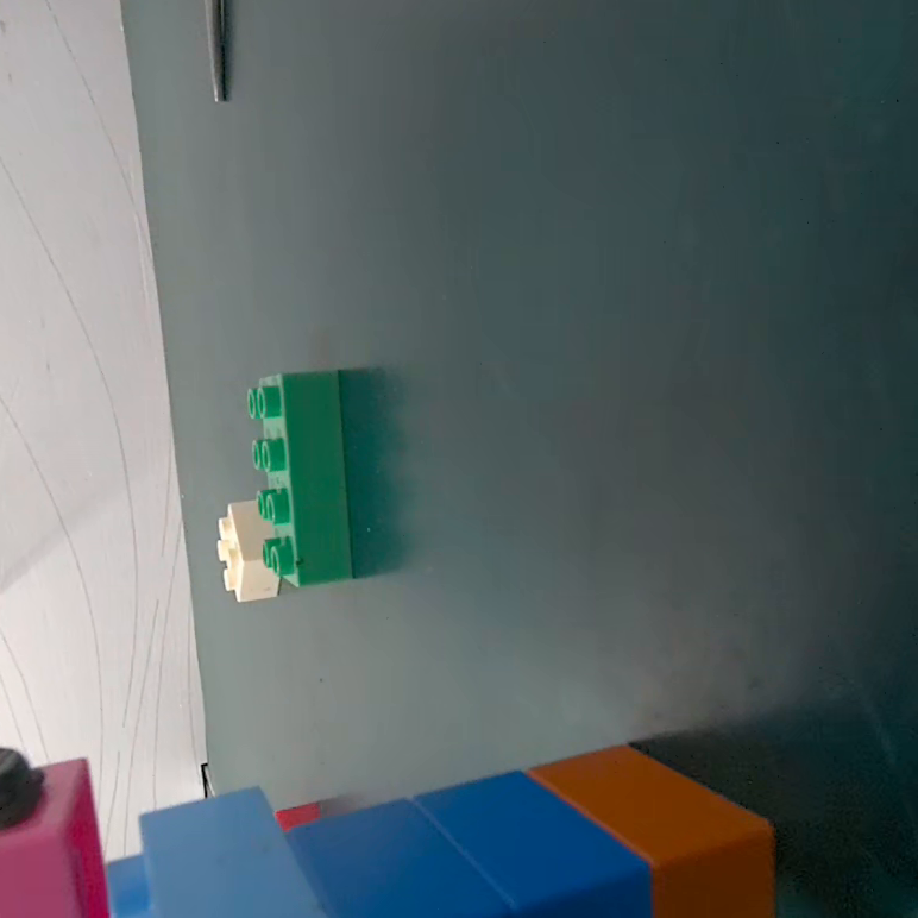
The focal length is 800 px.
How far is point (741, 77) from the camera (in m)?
0.098
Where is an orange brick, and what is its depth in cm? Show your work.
Pixel: (695, 893)
Opposite edges: (653, 908), (772, 828)
Apparent size = sqrt((772 - 653)^2 + (908 - 828)^2) = 143 px
Actual size: about 1.9 cm
Depth = focal length * actual size / apparent size = 800 * 1.9 / 143 = 10.6 cm
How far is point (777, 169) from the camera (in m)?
0.094
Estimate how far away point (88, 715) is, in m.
0.855
